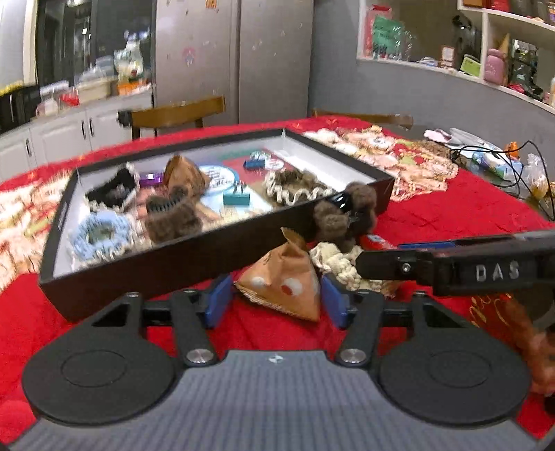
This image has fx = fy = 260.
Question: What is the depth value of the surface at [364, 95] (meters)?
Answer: roughly 1.208 meters

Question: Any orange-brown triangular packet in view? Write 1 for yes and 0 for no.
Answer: 1

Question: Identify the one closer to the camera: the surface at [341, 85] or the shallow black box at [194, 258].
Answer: the shallow black box at [194, 258]

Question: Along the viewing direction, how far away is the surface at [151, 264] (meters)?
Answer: roughly 0.143 meters

